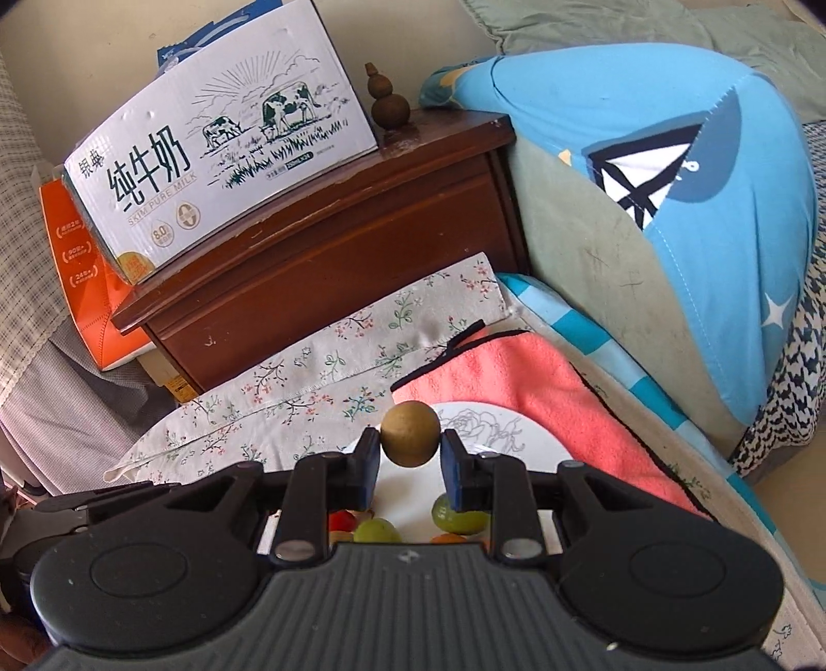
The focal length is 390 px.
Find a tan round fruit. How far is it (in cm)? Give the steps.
Pixel: (411, 434)
Endpoints: (410, 401), (410, 467)
Size in the image = 467 - 401 = 66 px
Real size ≈ 2.5 cm
Distance = focal length × real size / size in the image = 390 × 2.5 / 66 = 14.8 cm
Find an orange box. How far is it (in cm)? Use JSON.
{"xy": [82, 269], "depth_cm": 44.5}
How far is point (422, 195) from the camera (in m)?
0.374
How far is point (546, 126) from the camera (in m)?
0.259
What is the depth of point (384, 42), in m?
0.547
